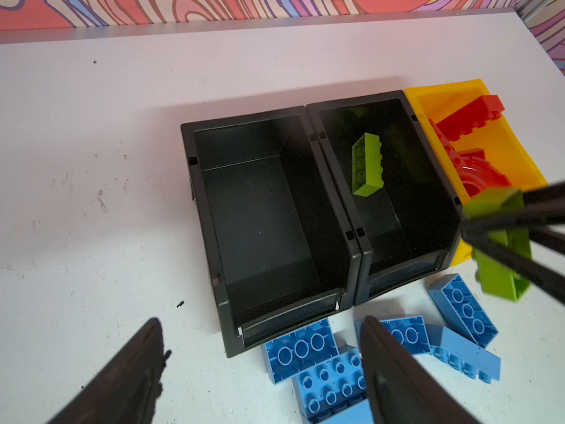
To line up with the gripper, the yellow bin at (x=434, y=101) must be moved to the left in this image.
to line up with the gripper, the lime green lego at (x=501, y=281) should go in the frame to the left.
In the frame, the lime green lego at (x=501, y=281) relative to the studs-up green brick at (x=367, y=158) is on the right.
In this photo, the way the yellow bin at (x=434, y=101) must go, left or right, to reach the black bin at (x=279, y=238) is left.
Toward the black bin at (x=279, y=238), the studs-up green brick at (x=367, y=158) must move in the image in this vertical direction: down.
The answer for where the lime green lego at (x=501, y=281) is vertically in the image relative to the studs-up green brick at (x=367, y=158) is down.
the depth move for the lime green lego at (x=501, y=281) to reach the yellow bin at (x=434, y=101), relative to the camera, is farther
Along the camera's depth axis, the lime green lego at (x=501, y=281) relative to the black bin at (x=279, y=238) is closer.
